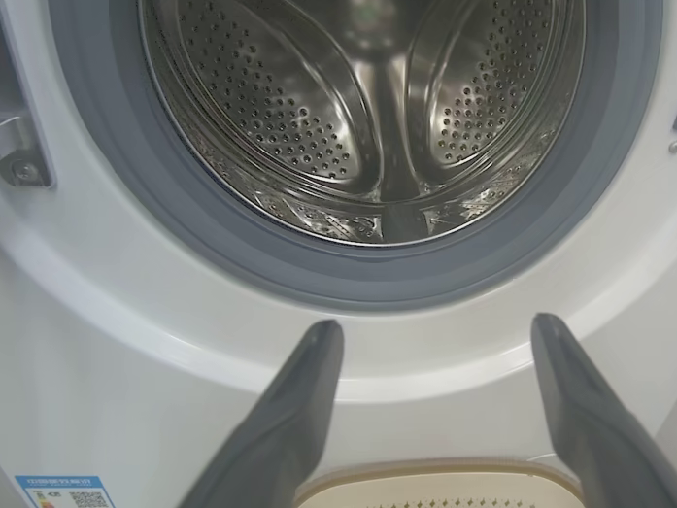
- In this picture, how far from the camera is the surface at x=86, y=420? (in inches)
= 15.6
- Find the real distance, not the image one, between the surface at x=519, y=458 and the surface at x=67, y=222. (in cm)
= 40.7
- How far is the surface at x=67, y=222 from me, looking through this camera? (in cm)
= 32.9
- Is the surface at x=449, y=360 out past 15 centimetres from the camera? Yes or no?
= Yes.
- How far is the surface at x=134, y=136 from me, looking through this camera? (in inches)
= 11.8
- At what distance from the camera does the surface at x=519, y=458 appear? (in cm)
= 42.3
